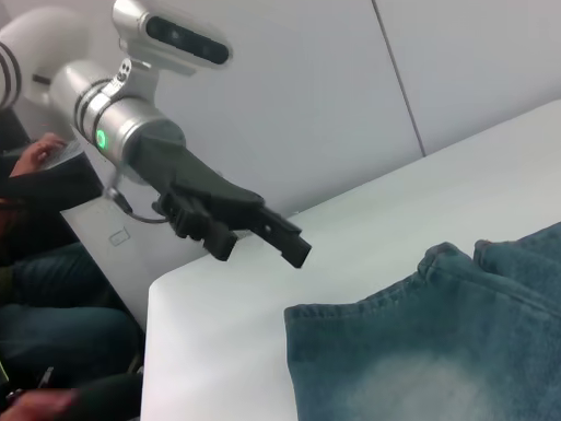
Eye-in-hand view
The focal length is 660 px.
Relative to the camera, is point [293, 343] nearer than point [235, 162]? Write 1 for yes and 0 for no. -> 1
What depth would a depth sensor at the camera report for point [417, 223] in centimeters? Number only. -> 68.2
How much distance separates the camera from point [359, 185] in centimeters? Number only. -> 88.4
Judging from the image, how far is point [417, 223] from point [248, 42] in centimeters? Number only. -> 30.3
